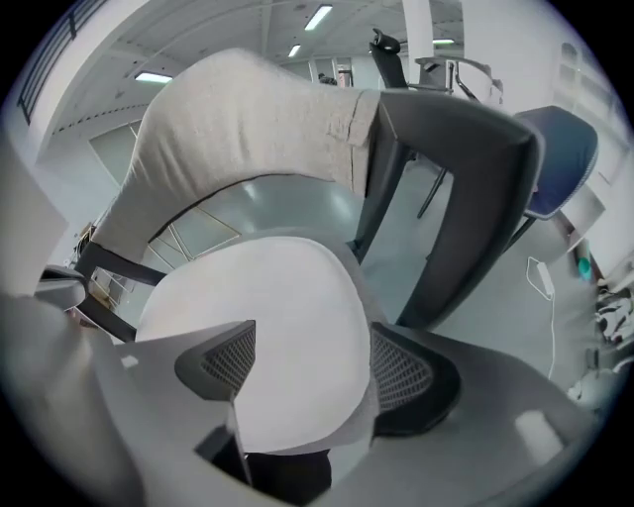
Prompt: Please determine how far apart pixel <415, 135> and the cushion at <268, 328> are. I need it in inches. Not visible? Then just say can't see it.
Response: 10.0

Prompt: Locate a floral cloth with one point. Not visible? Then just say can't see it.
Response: can't see it

